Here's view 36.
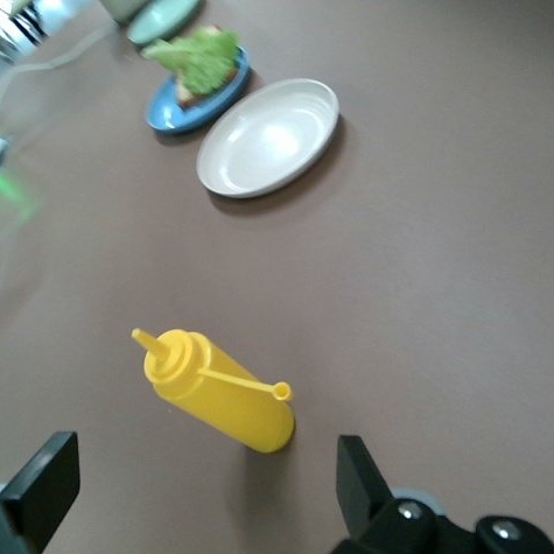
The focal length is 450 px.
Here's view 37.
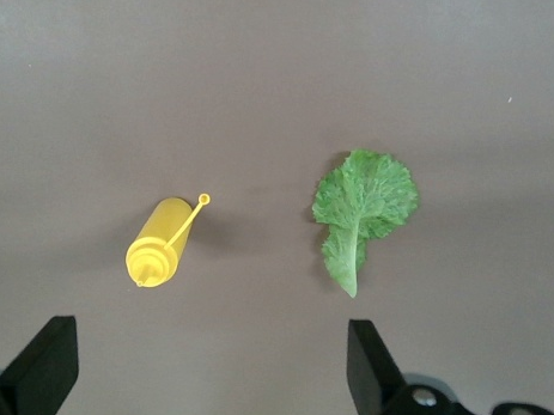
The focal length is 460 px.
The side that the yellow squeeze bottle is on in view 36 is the left.
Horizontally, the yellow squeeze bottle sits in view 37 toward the left.
